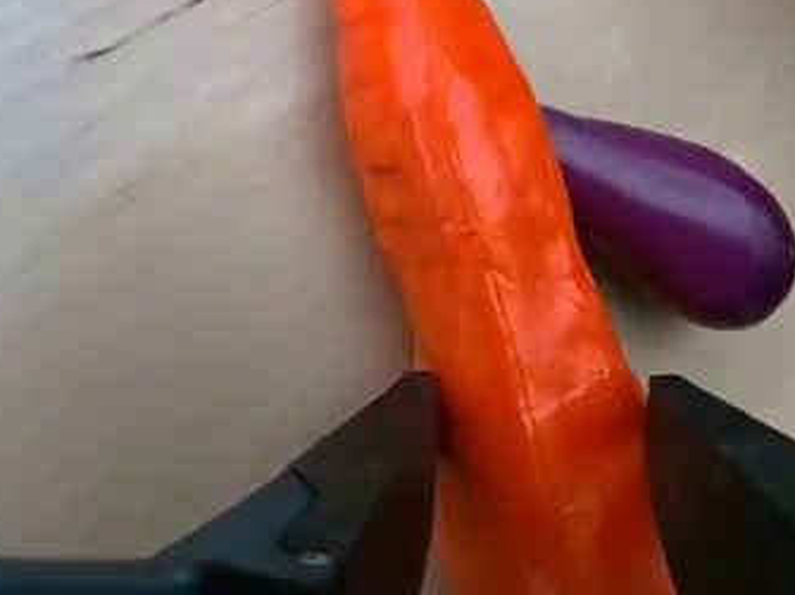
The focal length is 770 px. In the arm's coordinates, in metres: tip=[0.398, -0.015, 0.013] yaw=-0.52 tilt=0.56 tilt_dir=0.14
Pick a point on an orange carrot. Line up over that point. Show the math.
Orange carrot: at (489, 243)
Where the gripper would land: (519, 405)
Gap right in the image ≈ -0.005 m
Gap up in the image ≈ 0.023 m
Image right, in the arm's axes = (cos(yaw), sin(yaw)) = (cos(-0.52), sin(-0.52)) = (0.868, -0.497)
Image up, in the arm's axes = (-sin(yaw), cos(yaw)) = (0.497, 0.868)
Move = gap right × image right + gap up × image up = -0.005 × (0.868, -0.497) + 0.023 × (0.497, 0.868) = (0.007, 0.022) m
Goal = tip + move = (0.398, -0.015) + (0.007, 0.022) = (0.405, 0.007) m
Length of the move = √(0.007² + 0.022²) = 0.023 m
Lined up before the move (within 0.02 m)? 0.023 ≥ 0.02, so no
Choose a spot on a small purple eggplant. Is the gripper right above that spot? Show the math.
Small purple eggplant: at (679, 215)
Where the gripper would land: (519, 405)
Gap right in the image ≈ 0.035 m
Gap up in the image ≈ 0.028 m
Image right, in the arm's axes = (cos(yaw), sin(yaw)) = (cos(-0.52), sin(-0.52)) = (0.868, -0.497)
Image up, in the arm's axes = (-sin(yaw), cos(yaw)) = (0.497, 0.868)
Move = gap right × image right + gap up × image up = 0.035 × (0.868, -0.497) + 0.028 × (0.497, 0.868) = (0.044, 0.007) m
Goal = tip + move = (0.398, -0.015) + (0.044, 0.007) = (0.442, -0.008) m
Length of the move = √(0.044² + 0.007²) = 0.045 m
Lined up (within 0.02 m)? 0.045 ≥ 0.02, so no
